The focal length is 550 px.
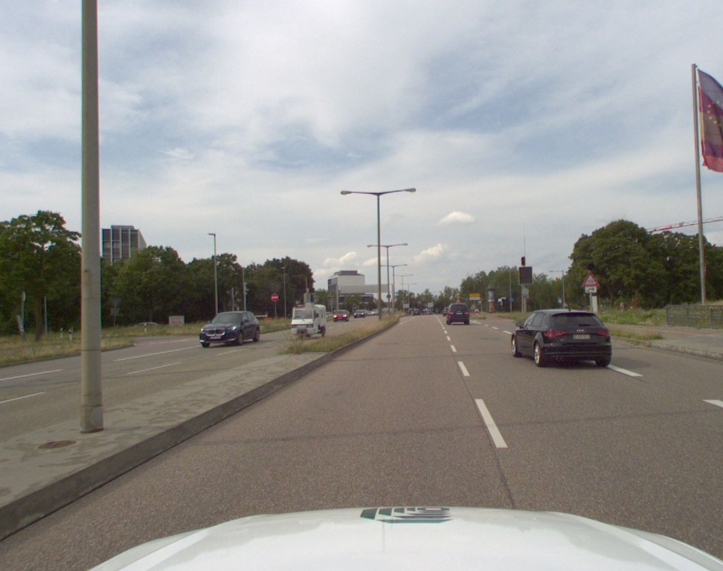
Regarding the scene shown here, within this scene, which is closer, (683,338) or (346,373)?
(346,373)

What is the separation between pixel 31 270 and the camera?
42.7 m

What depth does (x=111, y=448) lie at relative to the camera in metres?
5.25

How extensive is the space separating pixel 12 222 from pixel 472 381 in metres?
45.9

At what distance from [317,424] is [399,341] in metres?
16.8

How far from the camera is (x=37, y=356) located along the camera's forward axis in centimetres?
2283

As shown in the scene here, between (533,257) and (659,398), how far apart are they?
44.9 meters

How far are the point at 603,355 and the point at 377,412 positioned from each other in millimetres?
6556

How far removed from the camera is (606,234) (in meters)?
67.6

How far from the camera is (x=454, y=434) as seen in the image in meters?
6.27

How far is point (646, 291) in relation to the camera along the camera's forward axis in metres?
67.6

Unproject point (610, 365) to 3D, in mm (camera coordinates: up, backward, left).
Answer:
(-1873, -12316, -5867)

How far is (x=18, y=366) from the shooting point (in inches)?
821

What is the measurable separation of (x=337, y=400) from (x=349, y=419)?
158 centimetres

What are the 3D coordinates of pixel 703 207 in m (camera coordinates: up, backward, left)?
(5.92, -40.48, -26.51)

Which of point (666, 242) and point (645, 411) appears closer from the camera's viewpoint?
point (645, 411)

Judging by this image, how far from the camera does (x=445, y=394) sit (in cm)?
913

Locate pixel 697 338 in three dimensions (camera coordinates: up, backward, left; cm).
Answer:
(-187, -1859, -1204)

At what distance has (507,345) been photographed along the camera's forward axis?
20.3 meters

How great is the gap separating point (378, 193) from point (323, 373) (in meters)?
30.3

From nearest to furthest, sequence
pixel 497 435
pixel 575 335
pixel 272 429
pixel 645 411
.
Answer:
1. pixel 497 435
2. pixel 272 429
3. pixel 645 411
4. pixel 575 335

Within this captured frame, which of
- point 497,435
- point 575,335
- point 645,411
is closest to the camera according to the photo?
point 497,435
